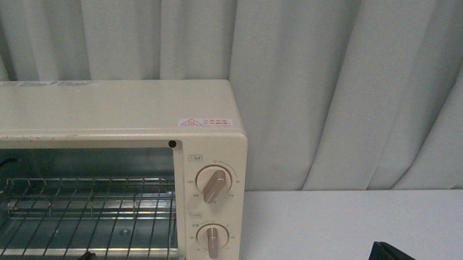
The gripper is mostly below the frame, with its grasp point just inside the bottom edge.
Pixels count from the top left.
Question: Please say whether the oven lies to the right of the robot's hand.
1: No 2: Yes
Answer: 1

